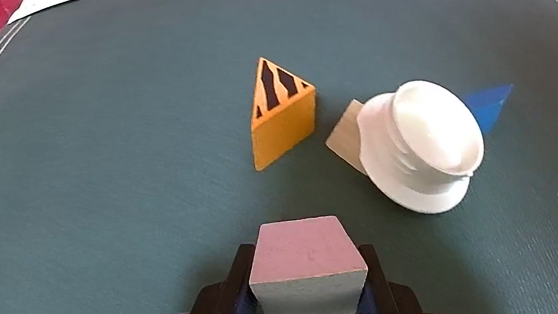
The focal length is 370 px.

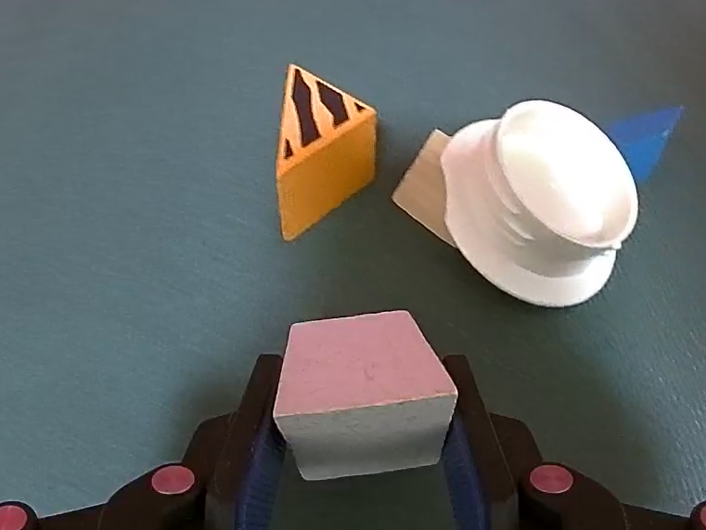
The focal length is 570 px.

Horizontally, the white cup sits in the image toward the right.
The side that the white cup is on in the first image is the right.
